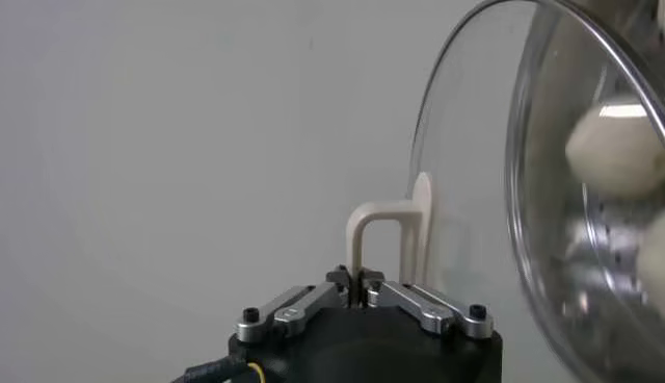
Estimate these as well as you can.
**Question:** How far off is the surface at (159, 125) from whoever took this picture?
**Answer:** Its depth is about 587 mm.

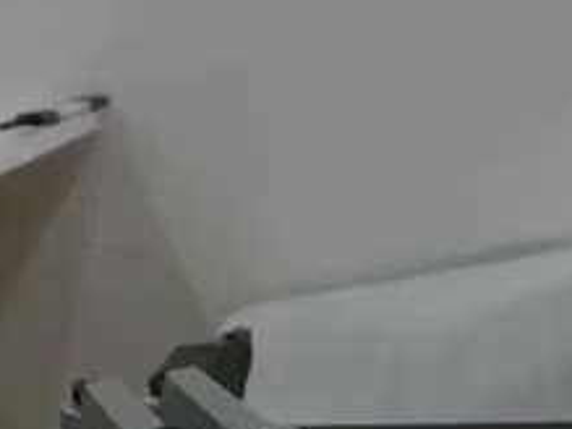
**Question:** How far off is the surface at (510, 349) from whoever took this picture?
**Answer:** Its depth is about 599 mm.

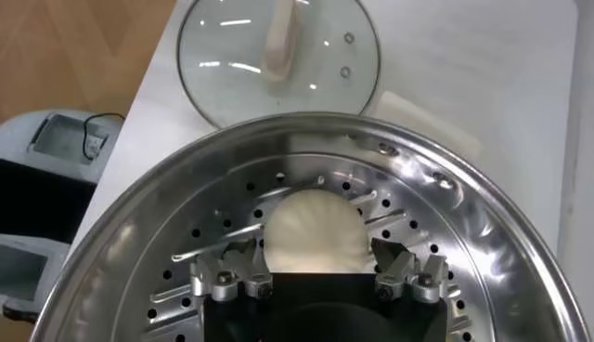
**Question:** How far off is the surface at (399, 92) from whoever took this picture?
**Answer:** Its depth is about 434 mm.

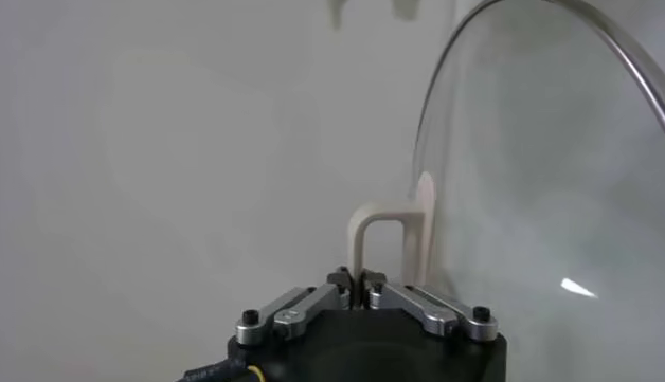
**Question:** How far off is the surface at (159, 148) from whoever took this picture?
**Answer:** Its depth is about 633 mm.

